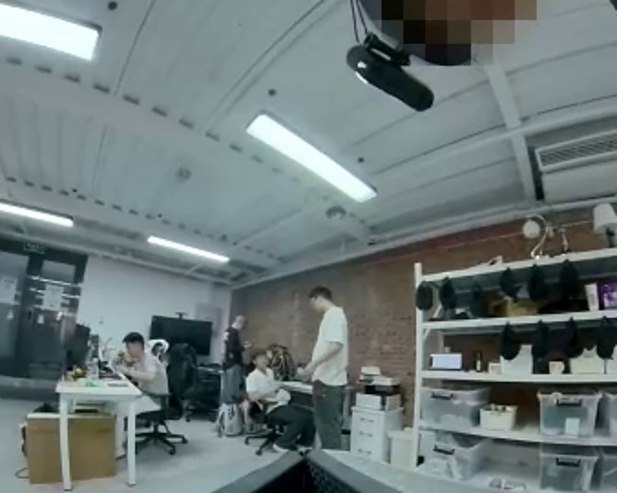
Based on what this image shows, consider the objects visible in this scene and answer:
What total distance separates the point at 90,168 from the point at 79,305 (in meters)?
2.739

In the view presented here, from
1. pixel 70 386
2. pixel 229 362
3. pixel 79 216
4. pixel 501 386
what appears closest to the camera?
pixel 70 386

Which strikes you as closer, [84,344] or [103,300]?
[84,344]

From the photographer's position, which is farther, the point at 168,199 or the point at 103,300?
the point at 103,300

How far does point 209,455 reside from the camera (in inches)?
88.23

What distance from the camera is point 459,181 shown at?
2744mm

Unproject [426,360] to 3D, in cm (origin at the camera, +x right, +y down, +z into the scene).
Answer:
(128.7, 118.5, 266.8)

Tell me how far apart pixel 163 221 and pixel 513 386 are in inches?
188.99

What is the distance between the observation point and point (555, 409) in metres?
1.274

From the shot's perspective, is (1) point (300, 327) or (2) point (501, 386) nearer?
(2) point (501, 386)

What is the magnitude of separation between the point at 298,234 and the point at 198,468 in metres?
3.276

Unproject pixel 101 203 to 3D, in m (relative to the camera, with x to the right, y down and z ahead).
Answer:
(-2.826, -0.715, 3.376)

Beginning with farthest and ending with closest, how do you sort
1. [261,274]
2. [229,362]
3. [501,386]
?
[261,274] → [229,362] → [501,386]

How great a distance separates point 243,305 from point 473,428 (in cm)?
480.3

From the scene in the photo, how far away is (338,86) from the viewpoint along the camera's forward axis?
1918mm

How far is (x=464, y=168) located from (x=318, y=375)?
239.9cm

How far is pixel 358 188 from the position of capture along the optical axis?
93.58 inches

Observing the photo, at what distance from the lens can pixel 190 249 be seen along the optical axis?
3.918 meters

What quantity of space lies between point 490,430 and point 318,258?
3.291 meters

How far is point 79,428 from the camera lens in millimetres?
1406

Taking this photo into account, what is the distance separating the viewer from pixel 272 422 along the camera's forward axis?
8.534 feet

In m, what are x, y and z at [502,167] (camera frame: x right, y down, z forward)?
(1.844, -0.840, 2.405)

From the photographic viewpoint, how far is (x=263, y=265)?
500.9cm
